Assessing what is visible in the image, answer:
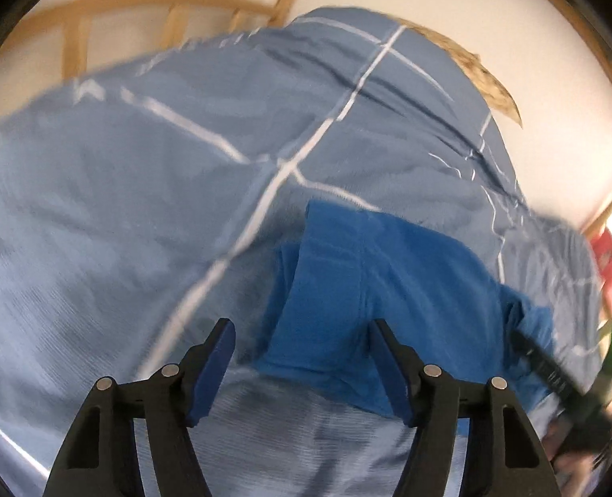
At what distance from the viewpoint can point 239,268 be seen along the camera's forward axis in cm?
15.6

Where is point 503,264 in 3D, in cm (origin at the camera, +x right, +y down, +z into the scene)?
(30.0, 2.0, 28.4)

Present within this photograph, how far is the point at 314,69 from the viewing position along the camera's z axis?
1.368 feet

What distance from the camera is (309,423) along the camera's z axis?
0.366 ft

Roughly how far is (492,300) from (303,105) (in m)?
0.324

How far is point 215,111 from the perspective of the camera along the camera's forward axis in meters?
0.226

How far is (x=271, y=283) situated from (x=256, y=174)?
96mm

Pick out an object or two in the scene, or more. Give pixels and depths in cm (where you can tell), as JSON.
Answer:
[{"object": "mottled tan pillow", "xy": [492, 87]}, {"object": "bright blue pants", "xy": [384, 291], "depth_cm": 13.0}, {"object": "light blue duvet", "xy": [144, 195], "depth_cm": 15.1}]

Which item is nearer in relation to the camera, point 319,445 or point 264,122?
point 319,445

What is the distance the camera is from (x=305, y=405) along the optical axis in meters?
0.118

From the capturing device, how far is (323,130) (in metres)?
0.272

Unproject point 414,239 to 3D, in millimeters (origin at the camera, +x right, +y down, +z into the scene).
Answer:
(81, -8, 173)

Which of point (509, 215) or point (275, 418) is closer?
point (275, 418)

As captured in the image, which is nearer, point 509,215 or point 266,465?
point 266,465

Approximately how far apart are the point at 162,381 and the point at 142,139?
20.6 centimetres

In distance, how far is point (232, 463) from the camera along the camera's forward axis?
0.084 m

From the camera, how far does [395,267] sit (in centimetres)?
14.6

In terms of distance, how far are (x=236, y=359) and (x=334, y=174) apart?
0.182m
